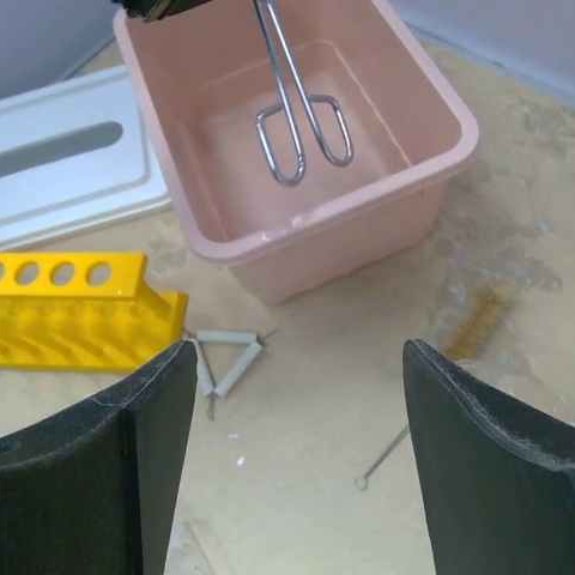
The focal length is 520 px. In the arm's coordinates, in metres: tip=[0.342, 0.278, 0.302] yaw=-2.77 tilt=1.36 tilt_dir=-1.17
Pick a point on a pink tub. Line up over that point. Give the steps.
Pink tub: pixel (296, 234)
Where the gripper would land: (353, 480)
Error right in the image: about -0.023 m
Error up in the image: about 0.134 m
Image right, in the arm's axes = (cos(yaw), sin(yaw)) = (cos(-2.77), sin(-2.77)) = (-0.932, -0.363)
Image up, in the arm's axes = (-sin(yaw), cos(yaw)) = (0.363, -0.932)
Move = error right * image right + error up * image up = -0.023 * (-0.932, -0.363) + 0.134 * (0.363, -0.932) = (0.070, -0.117) m
Goal = tip + move = (0.342, 0.278) + (0.070, -0.117) = (0.412, 0.161) m
Length of the move = sqrt(0.070^2 + (-0.117)^2) = 0.136 m
Lined up to begin with (within 0.02 m)? 0.136 >= 0.02, so no
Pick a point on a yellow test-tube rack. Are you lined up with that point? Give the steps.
Yellow test-tube rack: pixel (31, 330)
Where the gripper would land: (353, 480)
Error right in the image: about -0.283 m
Error up in the image: about 0.131 m
Image right, in the arm's axes = (cos(yaw), sin(yaw)) = (cos(-2.77), sin(-2.77)) = (-0.932, -0.363)
Image up, in the arm's axes = (-sin(yaw), cos(yaw)) = (0.363, -0.932)
Move = error right * image right + error up * image up = -0.283 * (-0.932, -0.363) + 0.131 * (0.363, -0.932) = (0.311, -0.019) m
Goal = tip + move = (0.342, 0.278) + (0.311, -0.019) = (0.653, 0.259) m
Length of the move = sqrt(0.311^2 + (-0.019)^2) = 0.312 m
Lined up (within 0.02 m)? 0.312 >= 0.02, so no
